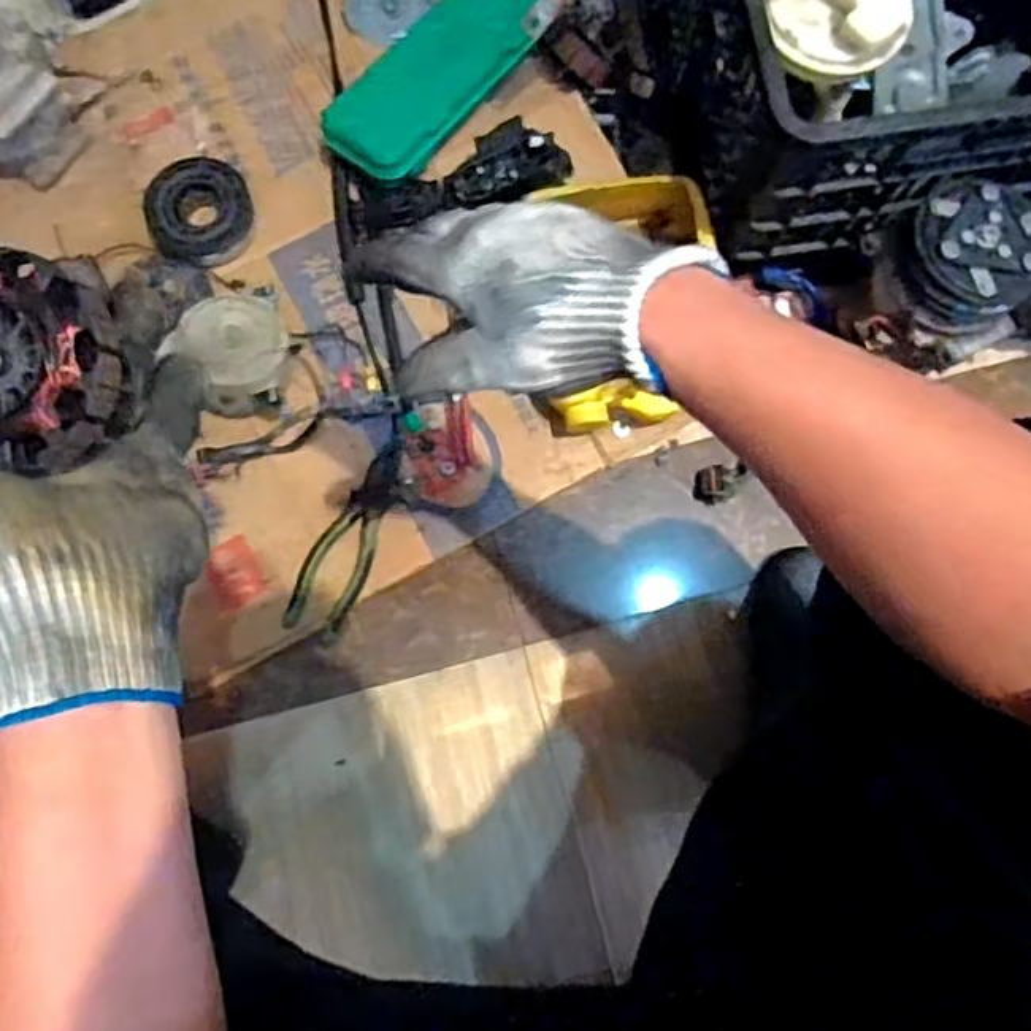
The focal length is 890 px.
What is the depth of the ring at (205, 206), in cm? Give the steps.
Opposite edges: (142, 211), (255, 211)
True size across the line of sight ≈ 11.3 cm
Apparent size = 255 - 142 = 113 px
Distance from the camera = focal length × true size / apparent size = 890 × 11.3 / 113 = 89.0 cm
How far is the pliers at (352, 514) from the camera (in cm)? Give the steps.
Opposite edges: (403, 448), (322, 631)
True size across the line of sight ≈ 18.9 cm
Apparent size = √((403 - 322)² + (631 - 448)²) = 200 px
Distance from the camera = focal length × true size / apparent size = 890 × 18.9 / 200 = 84.1 cm
